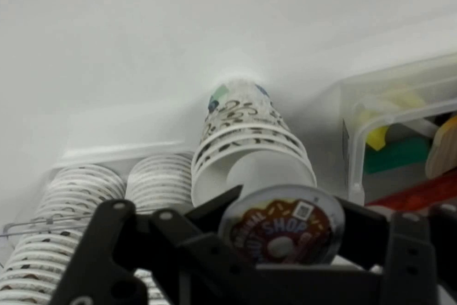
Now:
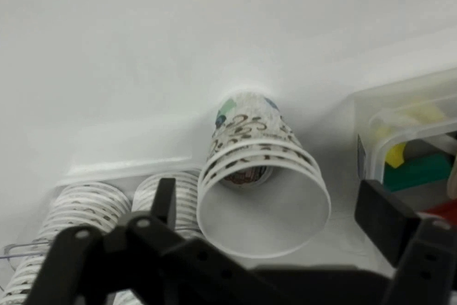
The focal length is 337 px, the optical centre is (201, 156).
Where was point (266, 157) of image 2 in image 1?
[257, 140]
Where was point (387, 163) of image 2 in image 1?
[369, 146]
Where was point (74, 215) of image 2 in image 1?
[70, 195]
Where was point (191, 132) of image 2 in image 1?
[184, 116]
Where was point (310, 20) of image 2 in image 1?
[300, 8]
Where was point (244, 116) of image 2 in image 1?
[236, 102]
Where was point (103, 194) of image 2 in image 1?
[98, 176]
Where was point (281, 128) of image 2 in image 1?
[271, 113]
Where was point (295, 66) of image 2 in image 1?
[285, 52]
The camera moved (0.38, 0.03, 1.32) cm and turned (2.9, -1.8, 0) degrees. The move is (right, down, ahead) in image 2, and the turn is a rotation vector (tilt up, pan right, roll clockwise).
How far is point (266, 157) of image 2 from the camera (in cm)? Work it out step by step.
Same point in image 1: (257, 140)
Lens distortion: small
Without the rotation = (257, 140) rotated by (-2.9, 1.8, 0) degrees = (268, 157)
Shift in x = 268 - 266 = 2 px, too small to triangulate
Estimated depth ≈ 20.9 cm
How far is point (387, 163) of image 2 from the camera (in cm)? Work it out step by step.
Same point in image 1: (369, 146)
Lens distortion: small
Without the rotation = (369, 146) rotated by (-2.9, 1.8, 0) degrees = (382, 163)
Shift in x = 382 - 387 = -5 px, too small to triangulate
Estimated depth ≈ 32.7 cm
